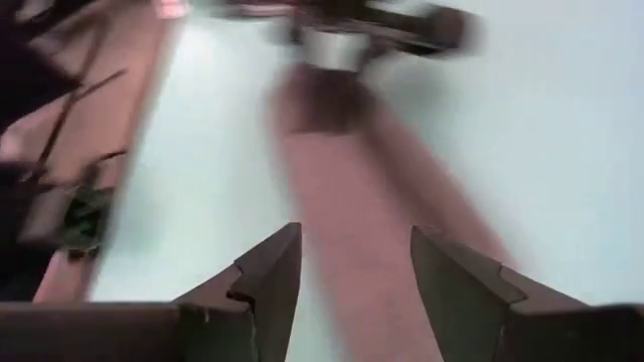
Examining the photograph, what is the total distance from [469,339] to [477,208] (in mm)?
162

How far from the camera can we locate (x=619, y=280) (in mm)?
177

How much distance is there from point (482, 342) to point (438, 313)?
0.02 m

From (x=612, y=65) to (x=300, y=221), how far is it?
0.26m

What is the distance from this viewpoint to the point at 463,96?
0.26 meters

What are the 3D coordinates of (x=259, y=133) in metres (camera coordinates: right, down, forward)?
(-0.058, -0.045, 0.297)

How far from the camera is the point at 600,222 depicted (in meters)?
0.19

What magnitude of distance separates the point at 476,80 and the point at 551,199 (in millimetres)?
109

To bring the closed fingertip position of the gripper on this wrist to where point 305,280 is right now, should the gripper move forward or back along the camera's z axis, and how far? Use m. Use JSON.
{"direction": "forward", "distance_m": 0.116}

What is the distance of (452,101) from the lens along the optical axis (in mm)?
258

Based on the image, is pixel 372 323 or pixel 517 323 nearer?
pixel 517 323

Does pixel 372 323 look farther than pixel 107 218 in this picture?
No

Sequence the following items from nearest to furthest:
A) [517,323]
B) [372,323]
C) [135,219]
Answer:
1. [517,323]
2. [372,323]
3. [135,219]

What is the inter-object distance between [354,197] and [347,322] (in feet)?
0.29

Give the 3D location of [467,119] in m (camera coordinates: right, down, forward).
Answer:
(0.109, -0.048, 0.247)

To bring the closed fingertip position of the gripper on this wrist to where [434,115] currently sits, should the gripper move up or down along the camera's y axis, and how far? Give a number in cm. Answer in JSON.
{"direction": "up", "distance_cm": 7.2}

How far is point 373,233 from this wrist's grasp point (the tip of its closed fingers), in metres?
0.12

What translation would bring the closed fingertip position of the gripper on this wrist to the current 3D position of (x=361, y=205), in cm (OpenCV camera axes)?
(1.8, -0.1, 13.2)

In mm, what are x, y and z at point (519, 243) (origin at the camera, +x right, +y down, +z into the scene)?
(121, 38, 199)

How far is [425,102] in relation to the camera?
0.27m

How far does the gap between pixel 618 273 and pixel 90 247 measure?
1.268 feet

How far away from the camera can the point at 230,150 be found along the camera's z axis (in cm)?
29.5

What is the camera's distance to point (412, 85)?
27.6cm

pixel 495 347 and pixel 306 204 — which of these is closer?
pixel 495 347

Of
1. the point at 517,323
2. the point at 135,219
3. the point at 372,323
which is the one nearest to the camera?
the point at 517,323

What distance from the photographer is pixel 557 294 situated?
62 mm

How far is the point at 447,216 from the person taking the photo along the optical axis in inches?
8.66
